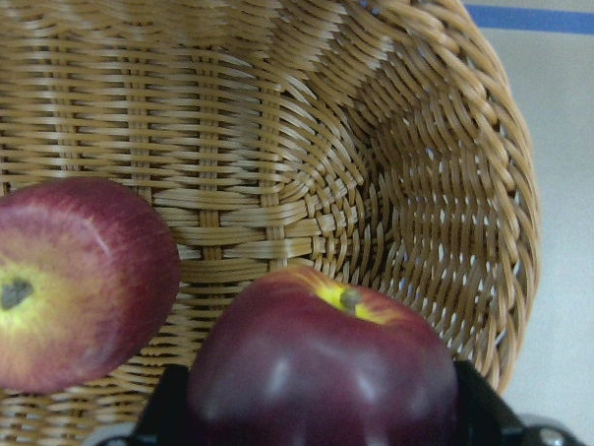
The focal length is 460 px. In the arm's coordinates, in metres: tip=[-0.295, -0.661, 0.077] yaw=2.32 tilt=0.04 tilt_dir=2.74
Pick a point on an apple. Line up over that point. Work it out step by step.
Apple: pixel (73, 259)
Spot straight below the gripper: (314, 377)
Error right in the picture ~ -0.078 m
Error up in the picture ~ 0.045 m
Picture right, in the arm's axes = (cos(yaw), sin(yaw)) = (cos(2.32), sin(2.32)) = (-0.681, 0.732)
Picture up, in the arm's axes = (-sin(yaw), cos(yaw)) = (-0.732, -0.681)
Move = error right * picture right + error up * picture up = -0.078 * (-0.681, 0.732) + 0.045 * (-0.732, -0.681) = (0.020, -0.088) m
New position = tip + move = (-0.295, -0.661) + (0.020, -0.088) = (-0.275, -0.749) m
Length of the move = sqrt(0.020**2 + (-0.088)**2) = 0.090 m
Already lined up (within 0.02 m)? 0.090 >= 0.02, so no
